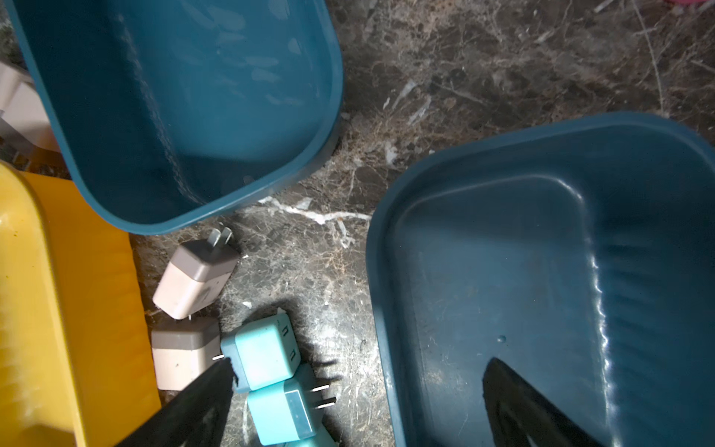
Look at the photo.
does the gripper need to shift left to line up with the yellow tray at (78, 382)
Yes
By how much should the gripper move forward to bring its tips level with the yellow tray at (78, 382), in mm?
35 mm
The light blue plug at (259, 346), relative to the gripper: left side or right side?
Left
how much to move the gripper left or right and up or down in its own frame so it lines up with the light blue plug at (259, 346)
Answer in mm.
Left by 68 mm and down by 62 mm
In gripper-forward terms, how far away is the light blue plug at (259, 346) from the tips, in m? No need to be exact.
0.06 m
